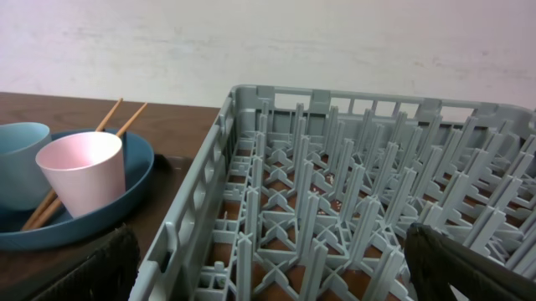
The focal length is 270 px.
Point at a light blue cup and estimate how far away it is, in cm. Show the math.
Location: (25, 136)
Endpoints: (25, 122), (25, 209)
Apparent size = 209 - 122 = 87 px
Real size ≈ 10.0 cm
Depth = focal length × real size / apparent size = 270 × 10.0 / 87 = 31.0 cm
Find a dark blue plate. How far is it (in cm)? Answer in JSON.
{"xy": [65, 230], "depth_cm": 25.0}
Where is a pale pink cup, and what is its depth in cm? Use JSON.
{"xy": [79, 160], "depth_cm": 30.2}
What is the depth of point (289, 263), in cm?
26.2
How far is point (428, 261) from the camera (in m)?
0.076
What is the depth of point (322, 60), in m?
0.554
